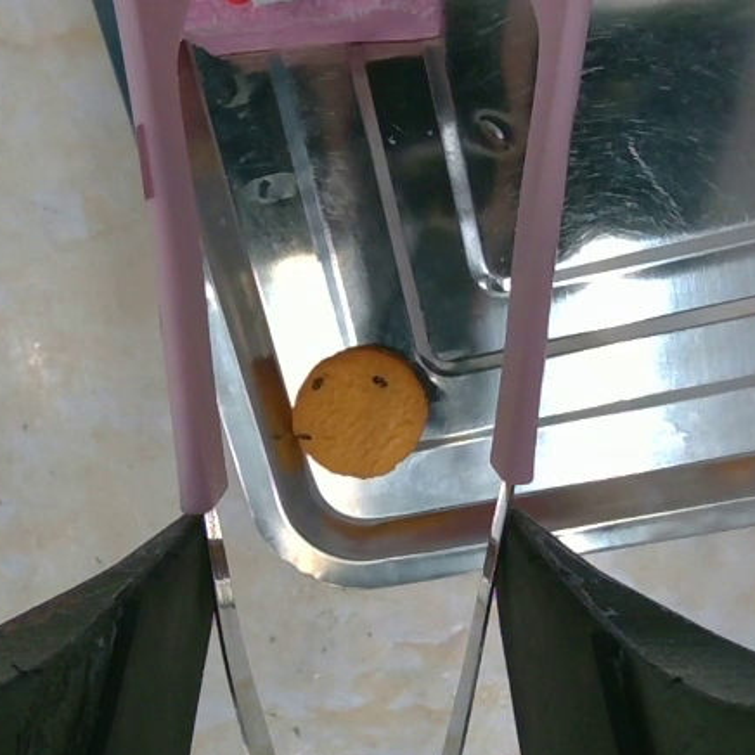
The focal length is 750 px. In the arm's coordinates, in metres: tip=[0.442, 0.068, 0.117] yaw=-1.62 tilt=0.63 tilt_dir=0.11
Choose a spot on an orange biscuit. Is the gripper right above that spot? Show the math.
Orange biscuit: at (362, 407)
Spot straight below the gripper: (394, 416)
Gap right in the image ≈ -0.009 m
Gap up in the image ≈ 0.004 m
Image right, in the arm's axes = (cos(yaw), sin(yaw)) = (cos(-1.62), sin(-1.62)) = (-0.049, -0.999)
Image up, in the arm's axes = (-sin(yaw), cos(yaw)) = (0.999, -0.049)
Move = gap right × image right + gap up × image up = -0.009 × (-0.049, -0.999) + 0.004 × (0.999, -0.049) = (0.004, 0.009) m
Target = tip + move = (0.442, 0.068) + (0.004, 0.009) = (0.446, 0.077) m
Distance to move = √(0.004² + 0.009²) = 0.010 m
Lined up (within 0.02 m)? 0.010 < 0.02, so yes
